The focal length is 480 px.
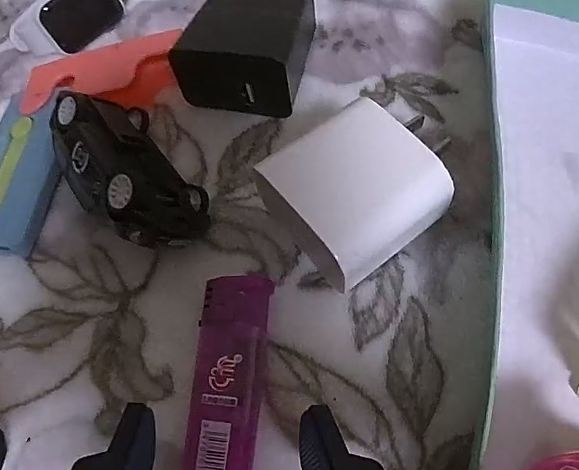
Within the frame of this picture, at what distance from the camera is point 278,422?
0.417ft

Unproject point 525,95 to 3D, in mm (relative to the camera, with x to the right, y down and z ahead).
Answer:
(89, -54, 159)

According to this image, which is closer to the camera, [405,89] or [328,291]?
[328,291]

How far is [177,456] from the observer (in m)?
0.125

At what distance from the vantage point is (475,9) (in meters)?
0.179

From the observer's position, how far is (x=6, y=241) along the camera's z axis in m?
0.148

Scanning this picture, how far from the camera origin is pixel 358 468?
0.277ft

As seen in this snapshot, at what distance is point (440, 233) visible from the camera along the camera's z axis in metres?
0.145

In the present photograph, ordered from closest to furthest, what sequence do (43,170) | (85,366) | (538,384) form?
1. (538,384)
2. (85,366)
3. (43,170)

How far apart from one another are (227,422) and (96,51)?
0.149 metres

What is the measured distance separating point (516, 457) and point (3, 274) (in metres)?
0.185

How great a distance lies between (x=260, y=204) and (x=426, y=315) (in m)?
0.063

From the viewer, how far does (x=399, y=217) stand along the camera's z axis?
0.407ft

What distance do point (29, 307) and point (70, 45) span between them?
0.127 m

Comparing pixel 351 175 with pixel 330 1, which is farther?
pixel 330 1

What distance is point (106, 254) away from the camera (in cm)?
15.6

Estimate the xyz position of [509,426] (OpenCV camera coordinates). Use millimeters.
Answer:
(63, 51, 116)

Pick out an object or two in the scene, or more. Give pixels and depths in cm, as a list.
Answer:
- coral card (105, 78): 16.5 cm
- black charger (247, 50): 14.7 cm
- black toy car (127, 173): 12.8 cm
